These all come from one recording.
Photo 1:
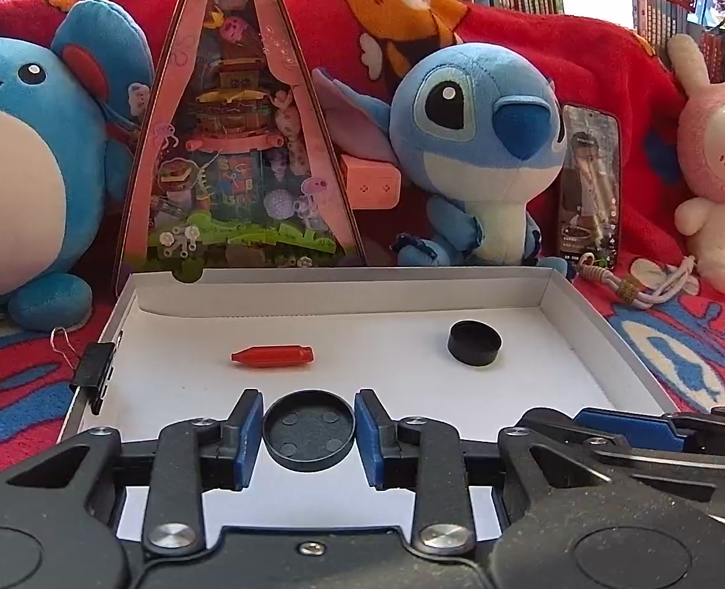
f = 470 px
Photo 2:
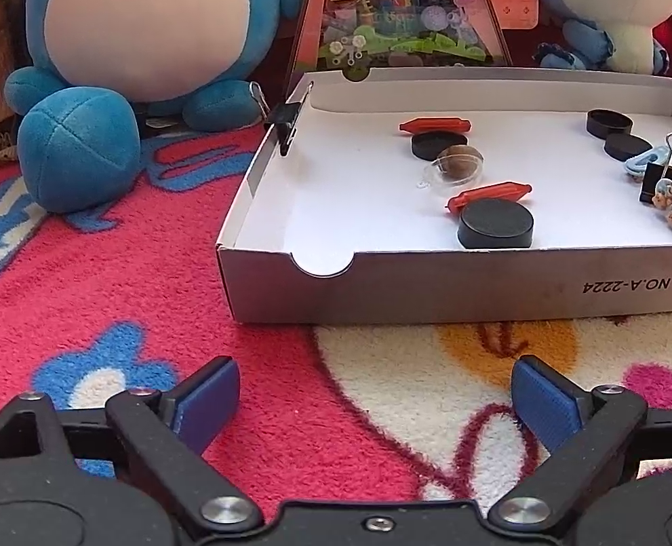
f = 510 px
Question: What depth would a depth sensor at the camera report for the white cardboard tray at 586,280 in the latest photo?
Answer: 0.163 m from the camera.

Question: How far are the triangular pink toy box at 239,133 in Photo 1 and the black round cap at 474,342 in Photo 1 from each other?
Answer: ~0.197 m

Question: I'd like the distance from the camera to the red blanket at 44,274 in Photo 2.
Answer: I'd say 0.230 m.

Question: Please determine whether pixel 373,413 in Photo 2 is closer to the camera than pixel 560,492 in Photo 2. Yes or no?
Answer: No

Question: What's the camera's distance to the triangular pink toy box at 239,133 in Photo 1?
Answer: 0.274 m, roughly.

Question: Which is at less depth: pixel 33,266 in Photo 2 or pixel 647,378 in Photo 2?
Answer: Should be pixel 647,378 in Photo 2.

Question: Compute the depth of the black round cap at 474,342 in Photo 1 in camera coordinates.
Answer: That's 0.283 m.

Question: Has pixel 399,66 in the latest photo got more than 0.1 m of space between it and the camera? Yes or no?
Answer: Yes

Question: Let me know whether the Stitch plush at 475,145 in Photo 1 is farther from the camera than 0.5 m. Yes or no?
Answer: No

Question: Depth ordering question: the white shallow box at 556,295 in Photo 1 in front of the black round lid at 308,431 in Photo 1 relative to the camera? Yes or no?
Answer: No

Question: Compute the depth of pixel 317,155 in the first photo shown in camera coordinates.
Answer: Pixel 317,155 in the first photo shown sits about 0.280 m away.

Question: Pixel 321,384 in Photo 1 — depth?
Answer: Around 0.250 m.

